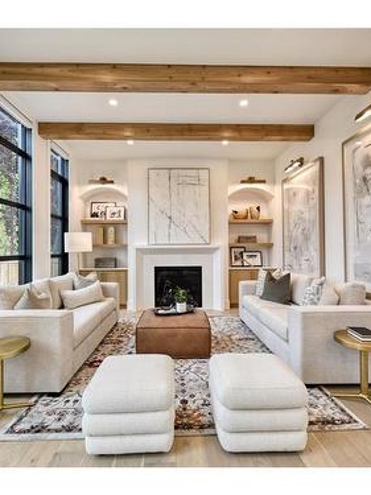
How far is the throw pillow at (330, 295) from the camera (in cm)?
286.0
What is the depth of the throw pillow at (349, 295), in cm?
282.2
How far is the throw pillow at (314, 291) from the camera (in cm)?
308.2
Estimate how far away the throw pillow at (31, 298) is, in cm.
264.1
